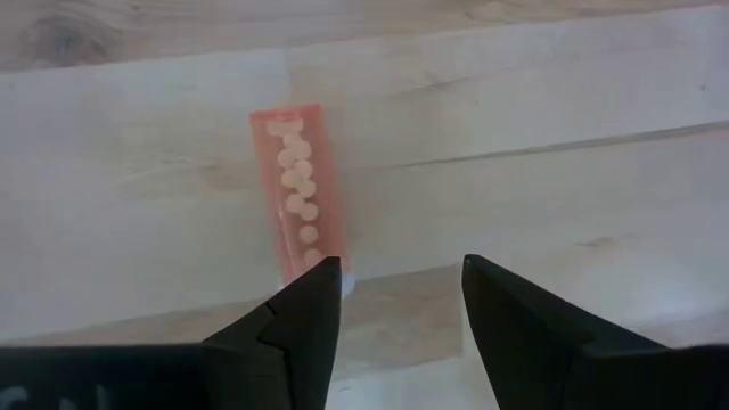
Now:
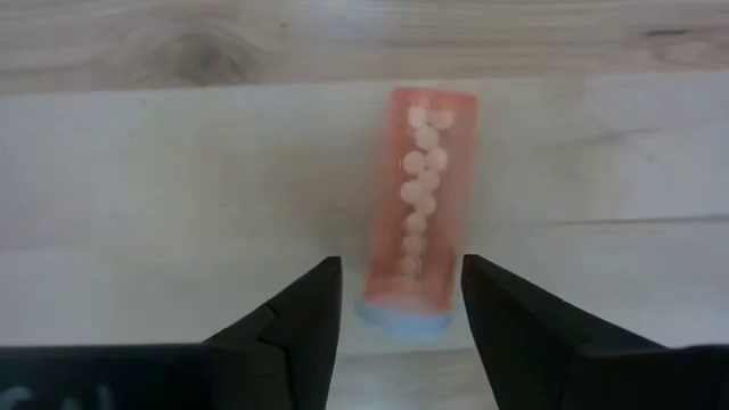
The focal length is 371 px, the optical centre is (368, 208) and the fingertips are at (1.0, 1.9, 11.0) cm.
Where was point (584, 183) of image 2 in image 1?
[427, 129]
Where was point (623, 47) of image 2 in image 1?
[438, 9]
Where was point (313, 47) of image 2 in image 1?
[167, 26]
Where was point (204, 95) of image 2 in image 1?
[72, 74]
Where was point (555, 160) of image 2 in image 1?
[398, 111]
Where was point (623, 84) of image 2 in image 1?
[444, 41]
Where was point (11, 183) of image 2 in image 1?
out of view
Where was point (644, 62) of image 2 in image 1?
[458, 21]
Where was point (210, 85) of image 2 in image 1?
[76, 65]
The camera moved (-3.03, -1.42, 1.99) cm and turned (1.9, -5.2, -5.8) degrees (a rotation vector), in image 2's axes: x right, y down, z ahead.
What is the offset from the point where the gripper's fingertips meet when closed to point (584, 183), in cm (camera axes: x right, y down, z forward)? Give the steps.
Match in image 1: (427, 129)
Lens distortion: small
With the camera's turn undone = (427, 129) rotated by (-1.9, 5.2, 5.8) degrees = (469, 148)
Disparity in x = 469 - 584 = -115 px
Pixels from centre = 469 - 368 = 101 px
Depth = (focal length * move right - pixels from centre * move ahead) / disparity = (371 * (-3.03) - 101 * 1.99) / (-115) = (-1124.13 - 200.99) / (-115) = -1325.12 / (-115) = 11.5 cm
Right of the camera = (x - centre x) * depth / focal length = (584 - 368) * 11.5 / 371 = 6.7 cm
Down from the camera = (y - centre y) * depth / focal length = (183 - 208) * 11.5 / 371 = -0.8 cm
From the fingertips = (right, down, depth) - fingertips = (6.7, -0.8, 11.5) - (1.0, 1.9, 11.0) = (5.7, -2.7, 0.5) cm
Would the fingertips close on that exact spot? no
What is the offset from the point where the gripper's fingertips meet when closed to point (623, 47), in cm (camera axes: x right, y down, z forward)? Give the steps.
Match in image 1: (438, 9)
Lens distortion: small
With the camera's turn undone = (438, 9) rotated by (-1.9, 5.2, 5.8) degrees = (492, 30)
Disparity in x = 492 - 623 = -131 px
Pixels from centre = 492 - 368 = 124 px
Depth = (focal length * move right - pixels from centre * move ahead) / disparity = (371 * (-3.03) - 124 * 1.99) / (-131) = (-1124.13 - 246.76) / (-131) = -1370.89 / (-131) = 10.5 cm
Right of the camera ≈ 7.4 cm
Down from the camera ≈ -4.6 cm
From the fingertips = (right, down, depth) - fingertips = (7.4, -4.6, 10.5) - (1.0, 1.9, 11.0) = (6.4, -6.5, -0.5) cm
Would the fingertips close on that exact spot? no
